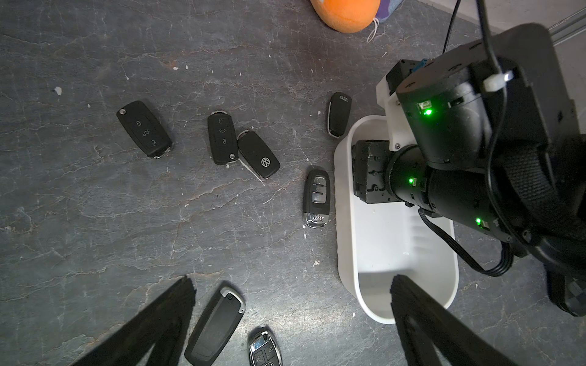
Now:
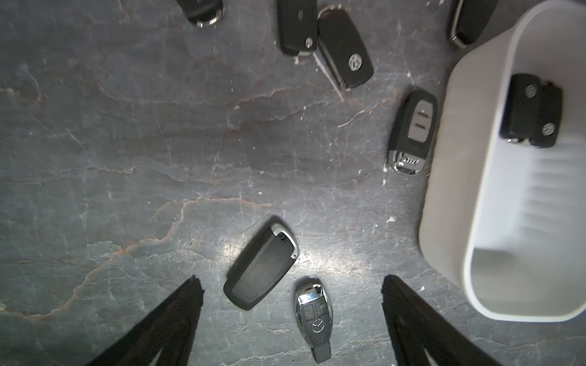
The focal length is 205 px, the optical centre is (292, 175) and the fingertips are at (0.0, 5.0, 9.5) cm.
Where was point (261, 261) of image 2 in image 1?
[213, 322]
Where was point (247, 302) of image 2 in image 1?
[205, 360]
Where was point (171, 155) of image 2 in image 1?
[137, 250]
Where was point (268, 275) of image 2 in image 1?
[221, 333]
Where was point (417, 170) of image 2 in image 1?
[325, 223]
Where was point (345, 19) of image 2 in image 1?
[255, 137]
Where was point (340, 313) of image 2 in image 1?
[290, 354]
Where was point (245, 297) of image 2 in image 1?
[203, 356]
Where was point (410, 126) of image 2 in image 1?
[312, 194]
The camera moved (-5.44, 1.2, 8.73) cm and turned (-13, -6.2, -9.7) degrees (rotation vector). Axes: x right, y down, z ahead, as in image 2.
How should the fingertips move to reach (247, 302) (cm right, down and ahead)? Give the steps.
Match in image 1: (205, 360)
Lens distortion: small, but non-square pixels can throw off triangulation
Depth by eye: about 18.6 cm
Right of the camera: about -4.1 cm
Down from the camera: about 10.8 cm
From the fingertips = (right, down, depth) - fingertips = (-4.1, 10.8, 18.6) - (0.0, 5.0, 9.5) = (-4.1, 5.8, 9.1) cm
If I closed now, would that point be between the fingertips? no
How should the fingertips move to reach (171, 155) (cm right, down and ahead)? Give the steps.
Match in image 1: (137, 250)
Lens distortion: small, but non-square pixels can throw off triangulation
Depth by eye: about 18.0 cm
Right of the camera: about -10.6 cm
Down from the camera: about -1.6 cm
From the fingertips = (right, down, depth) - fingertips = (-10.6, -1.6, 18.0) - (0.0, 5.0, 9.5) = (-10.6, -6.6, 8.5) cm
If I closed now, would that point be between the fingertips? no
